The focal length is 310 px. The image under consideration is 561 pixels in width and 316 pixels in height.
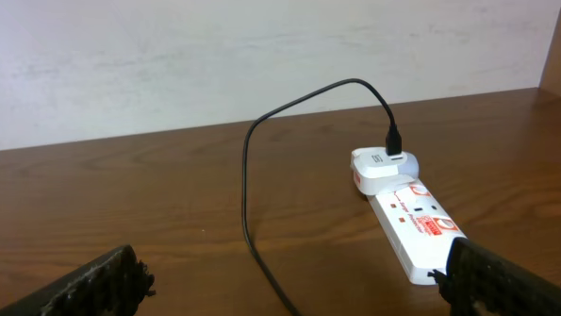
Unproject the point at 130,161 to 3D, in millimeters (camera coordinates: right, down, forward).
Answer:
(-257, 6, 527)

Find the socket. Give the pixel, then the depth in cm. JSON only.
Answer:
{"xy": [411, 217], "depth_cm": 30.4}

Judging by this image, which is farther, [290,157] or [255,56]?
[255,56]

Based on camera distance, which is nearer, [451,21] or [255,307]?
[255,307]

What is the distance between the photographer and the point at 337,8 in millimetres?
525

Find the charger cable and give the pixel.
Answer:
[244,179]

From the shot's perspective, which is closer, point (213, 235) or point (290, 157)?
point (213, 235)

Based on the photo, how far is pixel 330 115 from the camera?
0.596m

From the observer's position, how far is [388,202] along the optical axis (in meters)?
0.328

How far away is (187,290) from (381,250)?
7.56 inches

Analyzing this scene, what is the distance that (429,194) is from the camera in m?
0.334

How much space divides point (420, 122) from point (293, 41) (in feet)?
0.875

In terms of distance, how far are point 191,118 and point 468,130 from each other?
49.7cm

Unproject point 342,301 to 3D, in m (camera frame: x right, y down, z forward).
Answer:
(0.054, 0.123, 0.260)

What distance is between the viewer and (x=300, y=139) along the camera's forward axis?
528 millimetres

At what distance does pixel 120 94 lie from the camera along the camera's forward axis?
576mm

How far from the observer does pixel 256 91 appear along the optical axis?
59.1 cm

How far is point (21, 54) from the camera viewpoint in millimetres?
530

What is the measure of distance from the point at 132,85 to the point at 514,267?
2.032 feet
